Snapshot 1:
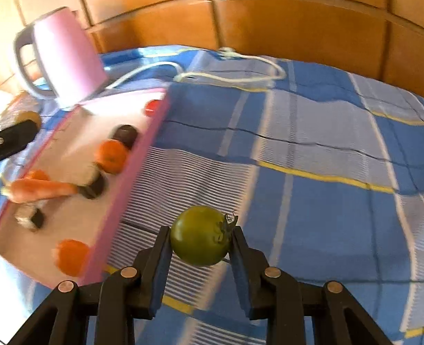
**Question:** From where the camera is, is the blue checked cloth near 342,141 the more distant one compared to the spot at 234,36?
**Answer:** No.

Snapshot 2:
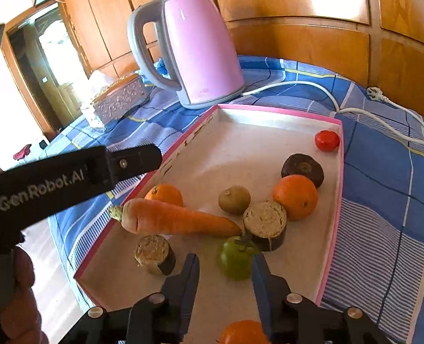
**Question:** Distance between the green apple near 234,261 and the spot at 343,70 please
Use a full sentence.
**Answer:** Between the green apple near 234,261 and the spot at 343,70, the distance is 44.5 cm.

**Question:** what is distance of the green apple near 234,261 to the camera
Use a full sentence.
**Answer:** The camera sees the green apple near 234,261 at a depth of 13.1 cm.

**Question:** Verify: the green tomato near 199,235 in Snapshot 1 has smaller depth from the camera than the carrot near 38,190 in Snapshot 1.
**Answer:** Yes.

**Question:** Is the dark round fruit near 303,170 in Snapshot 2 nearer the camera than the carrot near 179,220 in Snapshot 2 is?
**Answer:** No.

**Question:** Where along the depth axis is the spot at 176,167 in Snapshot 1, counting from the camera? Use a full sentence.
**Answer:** The spot at 176,167 in Snapshot 1 has a depth from the camera of 22.9 cm.

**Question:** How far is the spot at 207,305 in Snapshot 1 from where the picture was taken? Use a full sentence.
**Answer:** Looking through the camera, the spot at 207,305 in Snapshot 1 is about 13.1 cm away.

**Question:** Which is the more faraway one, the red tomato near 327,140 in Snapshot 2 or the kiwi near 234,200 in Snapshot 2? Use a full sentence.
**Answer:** Of the red tomato near 327,140 in Snapshot 2 and the kiwi near 234,200 in Snapshot 2, the one sitting further away is the red tomato.

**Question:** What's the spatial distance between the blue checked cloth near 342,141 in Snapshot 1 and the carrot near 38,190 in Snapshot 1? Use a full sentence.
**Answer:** The estimated distance from the carrot near 38,190 in Snapshot 1 to the blue checked cloth near 342,141 in Snapshot 1 is 36.7 cm.

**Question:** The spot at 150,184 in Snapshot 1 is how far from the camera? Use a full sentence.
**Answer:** Along the camera's viewing axis, the spot at 150,184 in Snapshot 1 is 21.5 cm out.

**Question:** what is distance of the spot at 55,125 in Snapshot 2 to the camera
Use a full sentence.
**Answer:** Judging by eye, the spot at 55,125 in Snapshot 2 is 266.3 cm from the camera.

